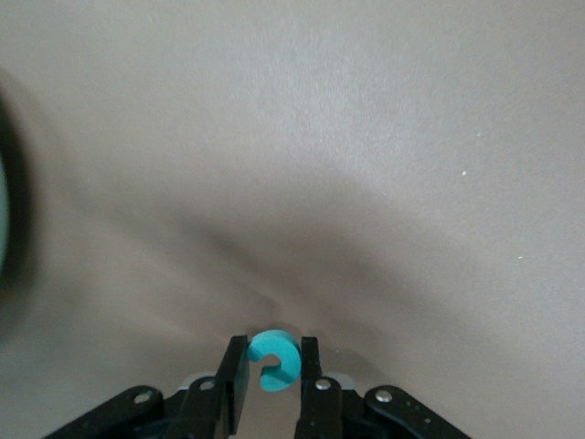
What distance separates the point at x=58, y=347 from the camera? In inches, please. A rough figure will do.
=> Maybe 7 inches.
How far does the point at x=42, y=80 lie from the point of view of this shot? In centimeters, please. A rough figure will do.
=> That's 16 centimeters.
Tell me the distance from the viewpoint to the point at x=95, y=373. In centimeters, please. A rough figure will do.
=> About 18 centimeters from the camera.
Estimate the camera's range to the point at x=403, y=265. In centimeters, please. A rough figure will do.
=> It's roughly 17 centimeters from the lens.
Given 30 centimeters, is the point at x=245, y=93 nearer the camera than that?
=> Yep.
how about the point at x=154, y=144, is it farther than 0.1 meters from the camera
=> Yep.
